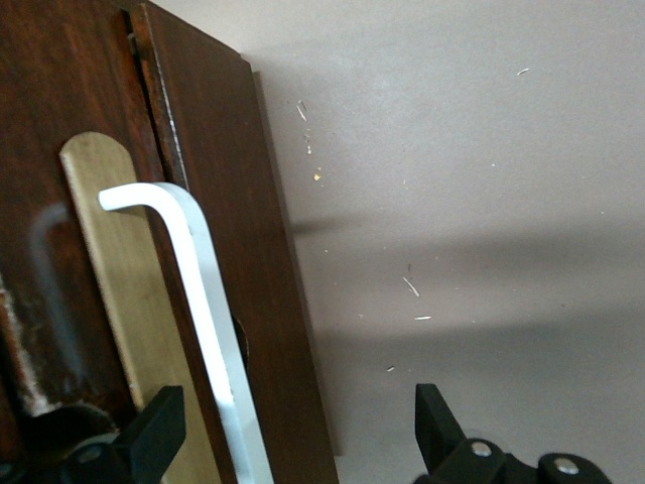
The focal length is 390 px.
Does pointing the jaws straight at the handle require an upward or a downward shift in the gripper camera image?
Answer:
up
Would you need to slide right to line up with the handle? Answer yes or no.
Answer:
no
